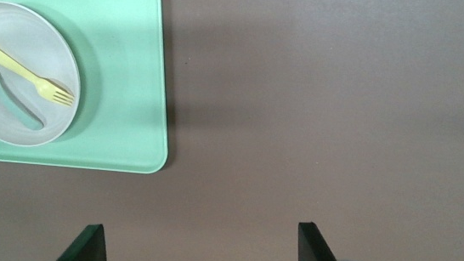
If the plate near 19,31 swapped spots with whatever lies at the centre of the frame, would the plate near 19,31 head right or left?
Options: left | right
right
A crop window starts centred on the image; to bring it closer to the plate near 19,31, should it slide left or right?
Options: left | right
left
